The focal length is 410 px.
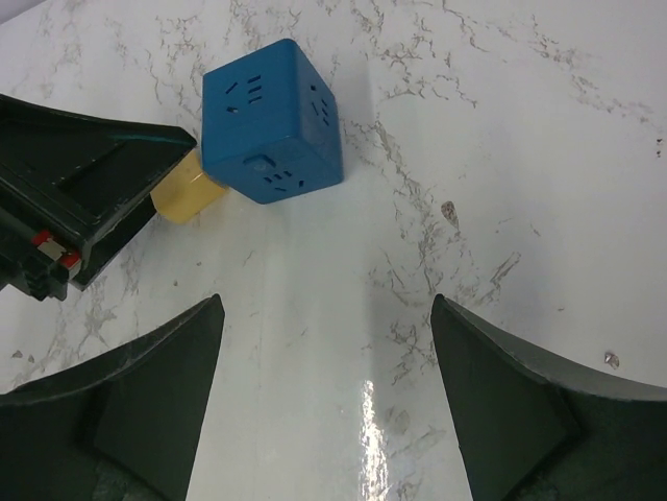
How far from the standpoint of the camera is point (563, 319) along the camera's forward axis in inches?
7.02

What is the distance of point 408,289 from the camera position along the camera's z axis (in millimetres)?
210

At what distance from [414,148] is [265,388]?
159 mm

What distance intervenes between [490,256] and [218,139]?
148 mm

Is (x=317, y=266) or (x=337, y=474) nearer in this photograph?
(x=337, y=474)

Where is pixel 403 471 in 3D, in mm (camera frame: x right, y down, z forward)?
(34, 103, 190)

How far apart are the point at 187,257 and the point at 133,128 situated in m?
0.100

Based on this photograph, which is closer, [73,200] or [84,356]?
[73,200]

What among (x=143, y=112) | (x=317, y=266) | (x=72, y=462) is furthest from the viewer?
(x=143, y=112)

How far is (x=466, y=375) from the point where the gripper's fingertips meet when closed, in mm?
55

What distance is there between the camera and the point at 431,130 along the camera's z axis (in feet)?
0.740

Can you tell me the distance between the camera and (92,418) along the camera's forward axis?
2.68 inches

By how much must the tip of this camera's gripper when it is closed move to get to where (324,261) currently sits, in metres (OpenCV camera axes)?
(-0.002, -0.015, 0.085)

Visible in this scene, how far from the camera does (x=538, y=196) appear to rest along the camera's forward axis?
19.5 cm

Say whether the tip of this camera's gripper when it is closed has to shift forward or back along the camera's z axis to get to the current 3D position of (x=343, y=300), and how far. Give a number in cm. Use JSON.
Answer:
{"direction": "forward", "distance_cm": 7.5}

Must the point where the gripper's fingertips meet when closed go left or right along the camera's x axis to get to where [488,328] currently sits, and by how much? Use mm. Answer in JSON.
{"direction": "right", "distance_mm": 44}

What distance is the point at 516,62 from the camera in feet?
0.705

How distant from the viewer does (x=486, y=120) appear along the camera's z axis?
8.43 inches

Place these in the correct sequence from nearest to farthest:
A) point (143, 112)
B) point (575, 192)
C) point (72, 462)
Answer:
point (72, 462) → point (575, 192) → point (143, 112)

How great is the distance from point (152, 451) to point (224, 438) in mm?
158

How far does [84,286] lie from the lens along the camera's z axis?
265mm

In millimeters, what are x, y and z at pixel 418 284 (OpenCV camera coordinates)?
(44, 17, 209)

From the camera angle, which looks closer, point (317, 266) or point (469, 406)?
point (469, 406)

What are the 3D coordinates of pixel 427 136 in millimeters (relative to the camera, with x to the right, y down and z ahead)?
(53, -64, 226)

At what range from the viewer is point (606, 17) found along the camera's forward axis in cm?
20.1

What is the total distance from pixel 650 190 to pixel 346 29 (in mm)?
200

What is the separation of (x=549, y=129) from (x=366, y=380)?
0.508 feet
